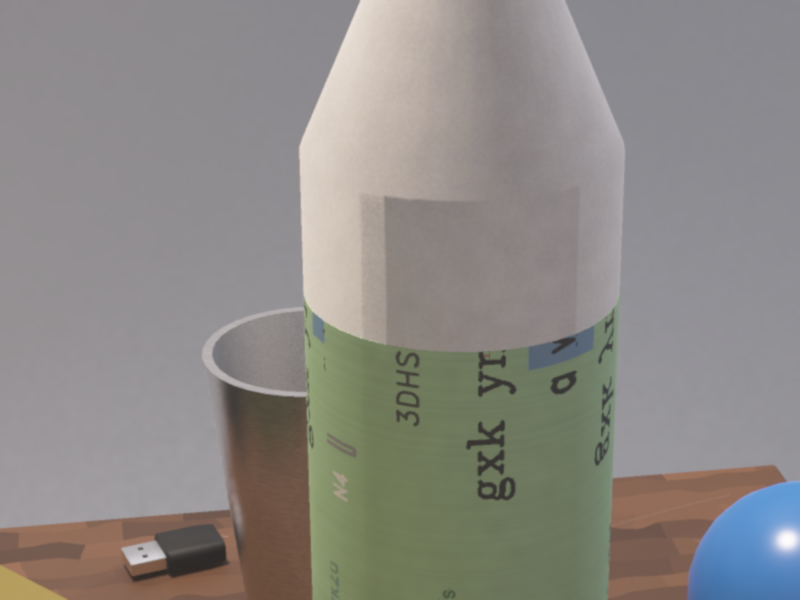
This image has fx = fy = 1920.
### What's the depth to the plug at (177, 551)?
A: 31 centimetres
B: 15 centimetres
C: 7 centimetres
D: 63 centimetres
D

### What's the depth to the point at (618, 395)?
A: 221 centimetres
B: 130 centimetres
A

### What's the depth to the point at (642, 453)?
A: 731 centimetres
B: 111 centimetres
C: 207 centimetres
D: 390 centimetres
C

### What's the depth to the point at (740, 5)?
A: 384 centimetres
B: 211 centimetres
A

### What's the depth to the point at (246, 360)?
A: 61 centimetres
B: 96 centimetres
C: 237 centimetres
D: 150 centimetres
A

